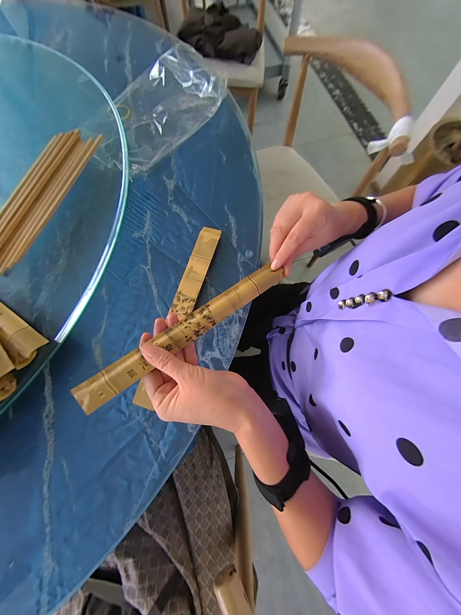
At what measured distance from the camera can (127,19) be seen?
1.807 ft

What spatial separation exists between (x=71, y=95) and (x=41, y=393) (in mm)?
575

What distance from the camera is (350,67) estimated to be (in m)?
0.57

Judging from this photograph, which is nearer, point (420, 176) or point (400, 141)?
point (400, 141)

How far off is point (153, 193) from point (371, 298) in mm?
381

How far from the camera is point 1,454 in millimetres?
273

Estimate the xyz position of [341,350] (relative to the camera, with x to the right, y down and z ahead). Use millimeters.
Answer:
(113, 44, 215)

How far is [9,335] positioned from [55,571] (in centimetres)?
27.4

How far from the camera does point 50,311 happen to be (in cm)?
28.2

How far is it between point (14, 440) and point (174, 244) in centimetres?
34.4

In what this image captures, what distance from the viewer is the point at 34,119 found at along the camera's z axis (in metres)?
0.41

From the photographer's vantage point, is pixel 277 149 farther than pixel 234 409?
Yes

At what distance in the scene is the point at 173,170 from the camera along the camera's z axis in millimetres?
391

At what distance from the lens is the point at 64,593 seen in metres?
0.23

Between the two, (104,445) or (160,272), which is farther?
(160,272)

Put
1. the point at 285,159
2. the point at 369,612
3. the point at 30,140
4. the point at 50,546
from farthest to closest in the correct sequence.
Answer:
1. the point at 285,159
2. the point at 30,140
3. the point at 50,546
4. the point at 369,612

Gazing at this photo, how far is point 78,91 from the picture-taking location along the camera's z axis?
0.43 metres

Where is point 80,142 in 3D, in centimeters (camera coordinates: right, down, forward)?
(-25.6, -28.2, 36.2)

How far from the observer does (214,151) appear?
1.335ft

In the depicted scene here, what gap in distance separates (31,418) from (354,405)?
39.2cm

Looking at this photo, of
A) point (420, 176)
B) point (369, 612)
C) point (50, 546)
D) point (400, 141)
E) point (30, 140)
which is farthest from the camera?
point (420, 176)

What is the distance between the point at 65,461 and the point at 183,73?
66.0 centimetres

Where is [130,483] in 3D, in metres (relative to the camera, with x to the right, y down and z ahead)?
(-0.122, 0.214, 0.258)
